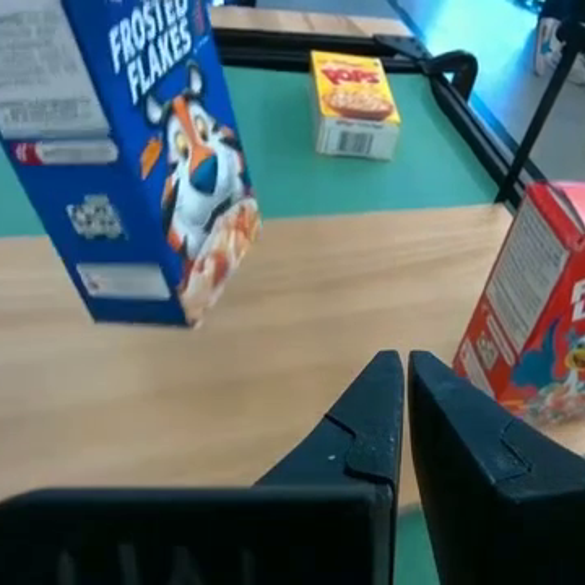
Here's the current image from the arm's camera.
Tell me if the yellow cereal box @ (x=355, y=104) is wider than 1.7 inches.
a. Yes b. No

a

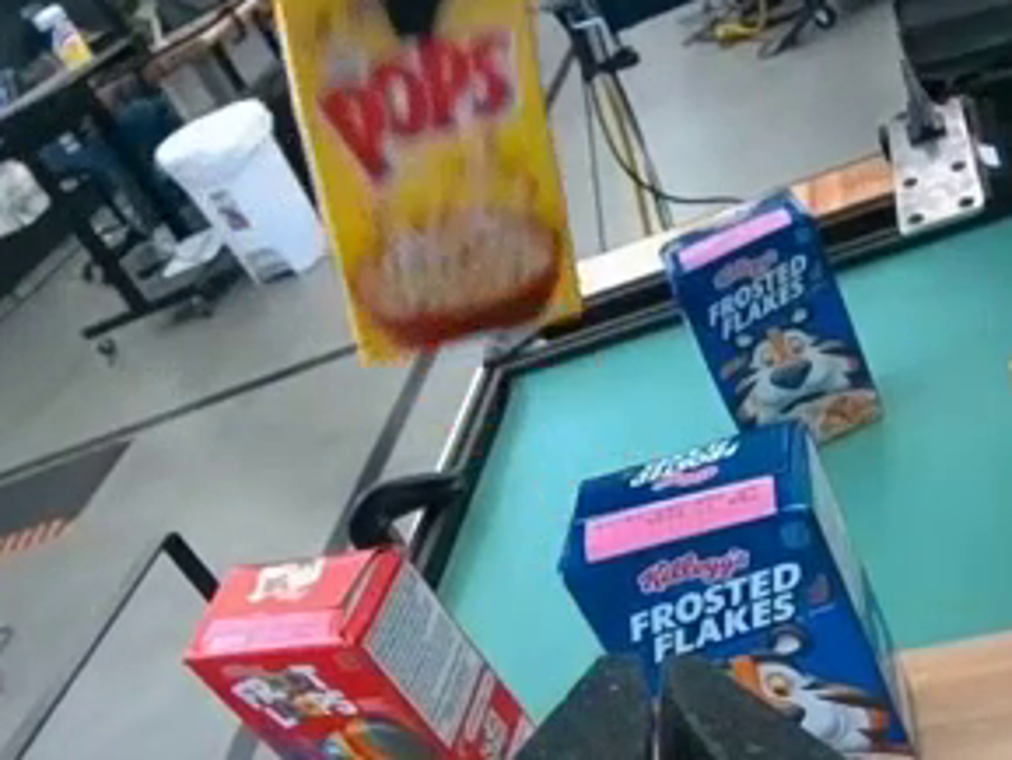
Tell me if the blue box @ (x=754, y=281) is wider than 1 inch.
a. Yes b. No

a

